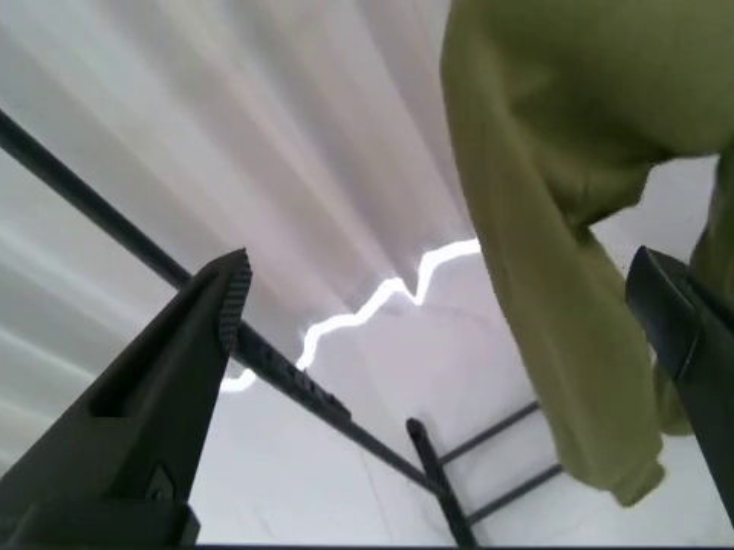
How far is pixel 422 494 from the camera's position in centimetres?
108.9

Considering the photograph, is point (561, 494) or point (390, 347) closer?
point (561, 494)

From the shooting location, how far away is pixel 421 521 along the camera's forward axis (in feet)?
3.47

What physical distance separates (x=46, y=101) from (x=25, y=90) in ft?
0.11

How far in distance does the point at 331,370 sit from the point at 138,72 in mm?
857

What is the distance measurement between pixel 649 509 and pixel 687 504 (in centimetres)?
6.7

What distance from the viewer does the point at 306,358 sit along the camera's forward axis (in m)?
1.45

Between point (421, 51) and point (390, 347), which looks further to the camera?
point (390, 347)

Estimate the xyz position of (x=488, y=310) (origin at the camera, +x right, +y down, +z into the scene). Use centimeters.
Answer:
(32.1, 9.4, 128.5)

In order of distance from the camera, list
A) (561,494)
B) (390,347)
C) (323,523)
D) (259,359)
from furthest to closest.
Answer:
(390,347) > (323,523) > (561,494) > (259,359)

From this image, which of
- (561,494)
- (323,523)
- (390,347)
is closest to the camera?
(561,494)

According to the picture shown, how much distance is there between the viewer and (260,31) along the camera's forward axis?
0.93 metres

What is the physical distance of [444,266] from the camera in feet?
4.71

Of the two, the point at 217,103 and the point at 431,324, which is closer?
the point at 217,103

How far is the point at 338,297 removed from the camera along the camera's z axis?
4.633 ft

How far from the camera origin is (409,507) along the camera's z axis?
1.08m

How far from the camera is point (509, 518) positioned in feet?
3.23

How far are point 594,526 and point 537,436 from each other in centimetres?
19.9

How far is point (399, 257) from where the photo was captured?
137.7 centimetres

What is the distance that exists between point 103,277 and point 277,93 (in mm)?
576

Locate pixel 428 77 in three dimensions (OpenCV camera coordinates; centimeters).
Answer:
(13.8, -44.0, 108.8)

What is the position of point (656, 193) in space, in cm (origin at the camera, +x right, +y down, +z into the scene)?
(76.8, -21.8, 125.8)

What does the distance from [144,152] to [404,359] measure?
0.78 meters
